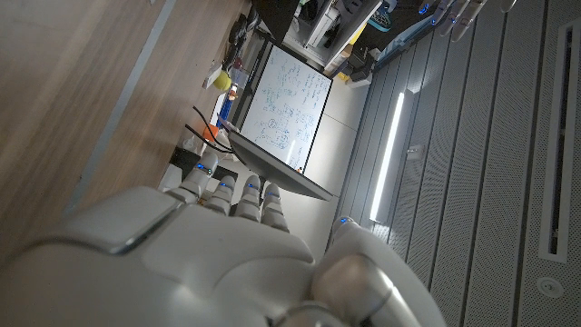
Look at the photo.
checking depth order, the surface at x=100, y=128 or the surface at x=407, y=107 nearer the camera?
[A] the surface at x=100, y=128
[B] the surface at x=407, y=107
A
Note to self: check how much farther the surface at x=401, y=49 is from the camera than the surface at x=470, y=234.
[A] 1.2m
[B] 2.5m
A
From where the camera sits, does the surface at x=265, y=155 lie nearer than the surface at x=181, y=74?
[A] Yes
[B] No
B
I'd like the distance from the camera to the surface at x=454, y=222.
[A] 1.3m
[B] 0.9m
A
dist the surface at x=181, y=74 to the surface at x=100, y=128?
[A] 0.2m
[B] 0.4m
A
